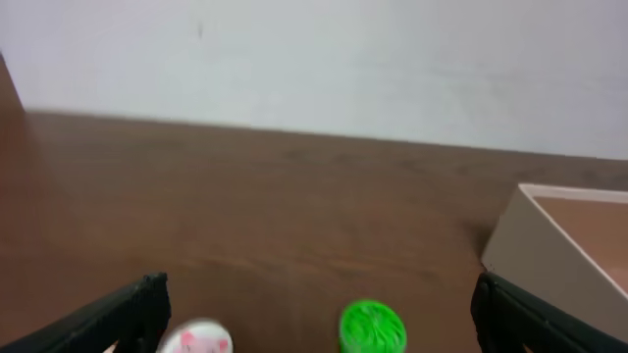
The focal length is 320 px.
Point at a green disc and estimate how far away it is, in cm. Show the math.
Pixel: (371, 325)
Endpoints: (340, 326), (403, 326)
Size in the image = 403 - 340 = 63 px
True size ~ 5.0 cm
Distance = focal length * true size / size in the image = 320 * 5.0 / 63 = 25.4 cm
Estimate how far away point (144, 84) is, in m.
0.566
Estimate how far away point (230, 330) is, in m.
0.260
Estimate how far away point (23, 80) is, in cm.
56.7
